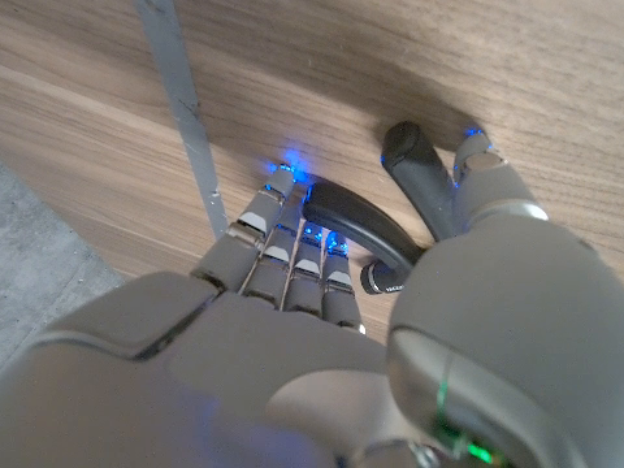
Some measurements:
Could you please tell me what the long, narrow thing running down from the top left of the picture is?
A strip of grey tape

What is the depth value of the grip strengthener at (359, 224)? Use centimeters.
16.5 centimetres.

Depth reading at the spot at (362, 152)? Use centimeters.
15.3 centimetres.

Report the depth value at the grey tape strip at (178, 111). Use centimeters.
17.6 centimetres.

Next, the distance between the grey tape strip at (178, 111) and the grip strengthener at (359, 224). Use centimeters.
12.1 centimetres.

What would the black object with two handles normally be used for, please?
Exercising hand and forearm grip

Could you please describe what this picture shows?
A grey robotic hand with blue lights at its fingertips is reaching around a black hand grip strengthener on a wood-grain surface marked with a strip of grey tape.

